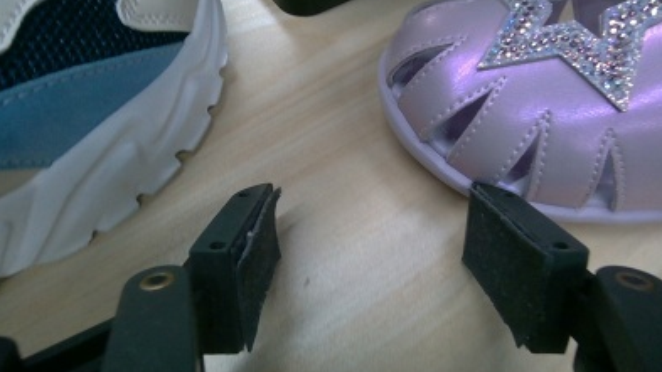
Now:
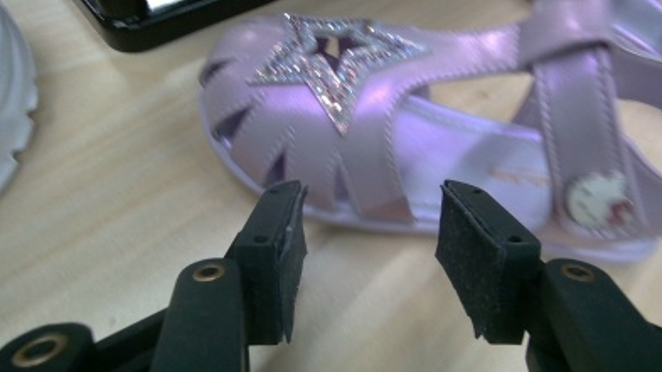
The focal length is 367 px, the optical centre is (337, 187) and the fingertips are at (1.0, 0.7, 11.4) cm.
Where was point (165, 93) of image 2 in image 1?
[338, 55]
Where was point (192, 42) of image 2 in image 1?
[361, 7]
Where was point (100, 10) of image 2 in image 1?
out of view
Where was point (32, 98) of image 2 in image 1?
[225, 56]
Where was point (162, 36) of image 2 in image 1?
out of view
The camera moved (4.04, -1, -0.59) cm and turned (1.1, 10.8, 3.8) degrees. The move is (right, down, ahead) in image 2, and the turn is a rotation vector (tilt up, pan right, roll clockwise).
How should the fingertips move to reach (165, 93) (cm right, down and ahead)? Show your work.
Match in image 1: (338, 55)
Lens distortion: small
Without the rotation = (338, 55) rotated by (-1.1, -10.8, -3.8) degrees = (260, 63)
Shift in x = 260 - 165 = 95 px
Pixels from centre = 260 - 337 = -77 px
Depth = (focal length × move right - pixels from centre × move ahead) / shift = (367 × 4.04 - (-77) × (-0.59)) / 95 = (1482.68 - 45.43) / 95 = 1437.25 / 95 = 15.1 cm
Right of the camera = (x - centre x) × depth / focal length = (165 - 337) × 15.1 / 367 = -7.1 cm
Down from the camera = (y - centre y) × depth / focal length = (93 - 187) × 15.1 / 367 = -3.9 cm
Offset = (right, down, depth) - fingertips = (-7.1, -3.9, 15.1) - (1.0, 0.7, 11.4) = (-8.1, -4.6, 3.7) cm
Is that point where the fingertips would close? no
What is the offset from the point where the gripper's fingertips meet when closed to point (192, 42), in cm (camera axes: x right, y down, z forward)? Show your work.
Match in image 1: (361, 7)
Lens distortion: small
Without the rotation = (361, 7) rotated by (-1.1, -10.8, -3.8) degrees = (280, 15)
Shift in x = 280 - 192 = 88 px
Pixels from centre = 280 - 337 = -57 px
Depth = (focal length × move right - pixels from centre × move ahead) / shift = (367 × 4.04 - (-57) × (-0.59)) / 88 = (1482.68 - 33.63) / 88 = 1449.05 / 88 = 16.5 cm
Right of the camera = (x - centre x) × depth / focal length = (192 - 337) × 16.5 / 367 = -6.5 cm
Down from the camera = (y - centre y) × depth / focal length = (42 - 187) × 16.5 / 367 = -6.5 cm
Offset = (right, down, depth) - fingertips = (-6.5, -6.5, 16.5) - (1.0, 0.7, 11.4) = (-7.5, -7.2, 5.1) cm
Is that point where the fingertips would close? no
